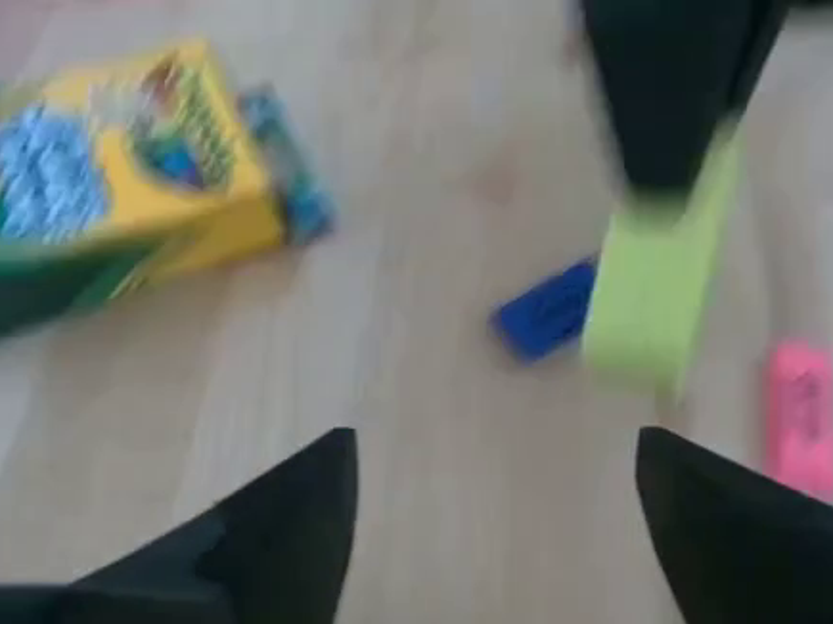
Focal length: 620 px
the blue eraser distance from viewpoint ... 8 inches
sideways offset of the blue eraser from fingertips ... 1 inch to the right
